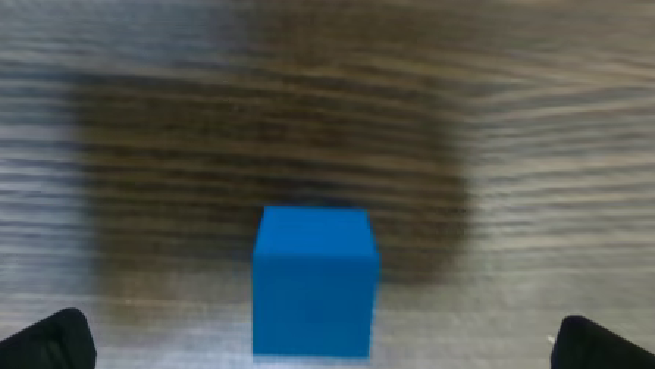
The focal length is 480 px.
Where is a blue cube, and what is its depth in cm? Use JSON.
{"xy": [315, 281], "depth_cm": 9.8}
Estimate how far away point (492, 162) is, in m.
0.119
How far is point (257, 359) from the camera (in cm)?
13.5
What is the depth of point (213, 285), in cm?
12.7
